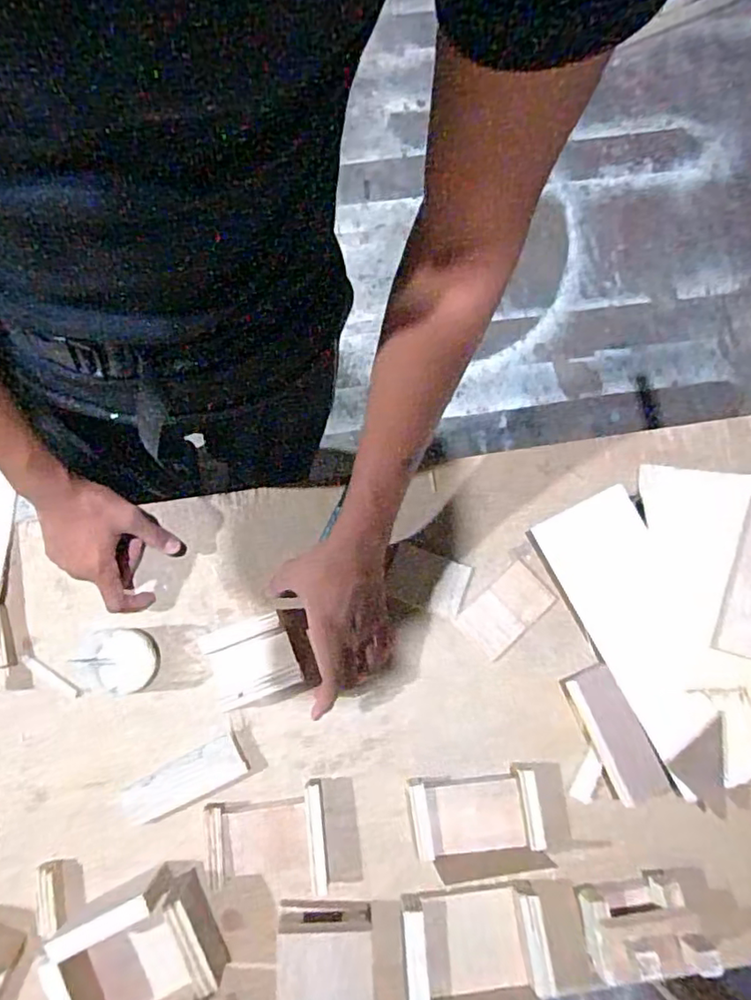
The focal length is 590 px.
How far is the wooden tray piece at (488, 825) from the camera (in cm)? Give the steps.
Endpoints: (413, 835), (542, 814)
Actual span: about 12.4 cm
Span in the image = sqrt((542 - 413)^2 + (835 - 814)^2) = 131 px
Distance = focal length * actual span / span in the image = 590 * 12.4 / 131 = 55.8 cm
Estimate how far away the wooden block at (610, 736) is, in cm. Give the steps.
Endpoints: (579, 671), (649, 799)
Actual span: about 14.1 cm
Span in the image = sqrt((649 - 579)^2 + (799 - 671)^2) = 146 px
Distance = focal length * actual span / span in the image = 590 * 14.1 / 146 = 57.0 cm
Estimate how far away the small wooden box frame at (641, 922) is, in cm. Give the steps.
Endpoints: (594, 971), (715, 947)
Actual span: about 10.8 cm
Span in the image = sqrt((715 - 594)^2 + (971 - 947)^2) = 123 px
Distance = focal length * actual span / span in the image = 590 * 10.8 / 123 = 51.8 cm
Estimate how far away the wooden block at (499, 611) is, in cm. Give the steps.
Endpoints: (472, 643), (538, 577)
Actual span: about 9.6 cm
Span in the image = sqrt((538 - 472)^2 + (643 - 577)^2) = 93 px
Distance = focal length * actual span / span in the image = 590 * 9.6 / 93 = 60.9 cm
